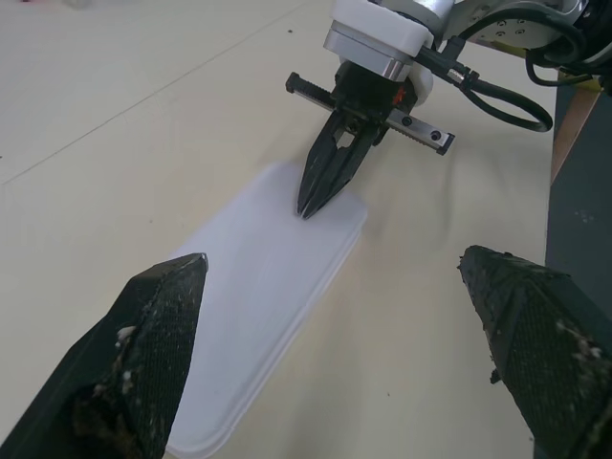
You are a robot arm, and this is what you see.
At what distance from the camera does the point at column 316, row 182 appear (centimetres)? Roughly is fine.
The point at column 316, row 182 sits about 28 centimetres away.
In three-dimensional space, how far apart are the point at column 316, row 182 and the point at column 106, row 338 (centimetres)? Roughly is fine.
Around 23 centimetres, point to point.
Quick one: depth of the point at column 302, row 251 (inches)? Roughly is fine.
11 inches.
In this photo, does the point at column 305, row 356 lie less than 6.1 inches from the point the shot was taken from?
No.
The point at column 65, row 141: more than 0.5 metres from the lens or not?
No.
